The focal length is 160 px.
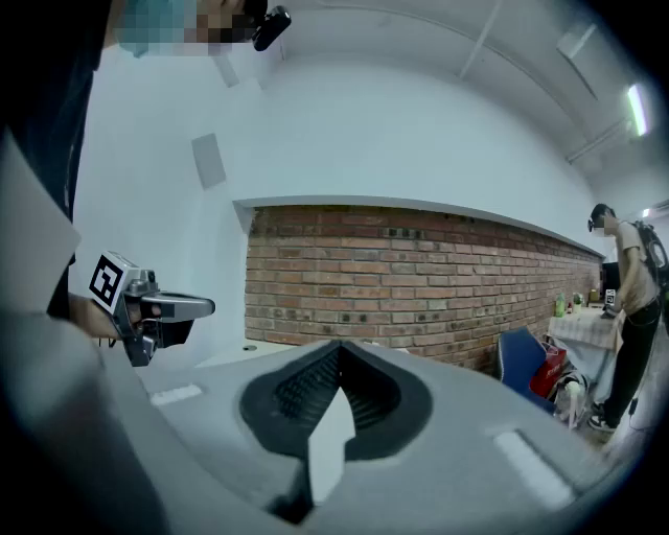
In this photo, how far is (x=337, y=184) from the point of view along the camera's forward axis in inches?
24.61

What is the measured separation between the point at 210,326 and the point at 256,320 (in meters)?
0.230

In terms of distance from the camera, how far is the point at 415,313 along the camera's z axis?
0.708m

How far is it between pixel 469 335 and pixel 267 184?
129.8 cm

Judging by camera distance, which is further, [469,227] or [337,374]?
[469,227]

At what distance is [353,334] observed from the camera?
2.310 ft

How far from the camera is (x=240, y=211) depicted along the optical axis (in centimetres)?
70.2

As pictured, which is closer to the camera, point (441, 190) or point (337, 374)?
point (337, 374)

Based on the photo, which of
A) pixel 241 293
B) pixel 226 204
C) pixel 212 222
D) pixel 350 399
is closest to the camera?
pixel 350 399

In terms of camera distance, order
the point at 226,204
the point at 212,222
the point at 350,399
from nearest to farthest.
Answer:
1. the point at 350,399
2. the point at 212,222
3. the point at 226,204

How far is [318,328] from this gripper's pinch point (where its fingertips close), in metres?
0.659

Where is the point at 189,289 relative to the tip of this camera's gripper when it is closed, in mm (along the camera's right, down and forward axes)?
(-536, 42, 350)

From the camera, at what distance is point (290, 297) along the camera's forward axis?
73.2cm

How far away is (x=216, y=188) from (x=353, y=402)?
87.1cm

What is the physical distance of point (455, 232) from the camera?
2.465 ft

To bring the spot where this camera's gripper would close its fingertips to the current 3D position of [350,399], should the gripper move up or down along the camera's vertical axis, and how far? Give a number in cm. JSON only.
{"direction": "down", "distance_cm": 4.1}

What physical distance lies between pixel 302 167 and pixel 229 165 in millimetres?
348

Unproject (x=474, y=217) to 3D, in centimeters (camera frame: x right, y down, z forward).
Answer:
(83.7, -28.3, 75.8)

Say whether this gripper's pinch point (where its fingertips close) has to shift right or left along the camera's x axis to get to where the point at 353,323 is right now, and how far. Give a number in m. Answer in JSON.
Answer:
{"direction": "right", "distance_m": 0.089}

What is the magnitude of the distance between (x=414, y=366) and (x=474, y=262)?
100.0cm

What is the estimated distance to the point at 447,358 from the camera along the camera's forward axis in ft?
2.204

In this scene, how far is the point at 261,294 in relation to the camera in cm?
73.6

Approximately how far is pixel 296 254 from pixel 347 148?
0.563 meters

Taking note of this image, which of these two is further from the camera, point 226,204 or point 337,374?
point 226,204

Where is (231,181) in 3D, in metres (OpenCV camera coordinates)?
(-0.486, -0.386, 0.604)

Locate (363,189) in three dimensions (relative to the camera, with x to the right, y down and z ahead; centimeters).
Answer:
(11.3, -31.5, 62.2)

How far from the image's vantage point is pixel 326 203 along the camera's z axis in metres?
0.712
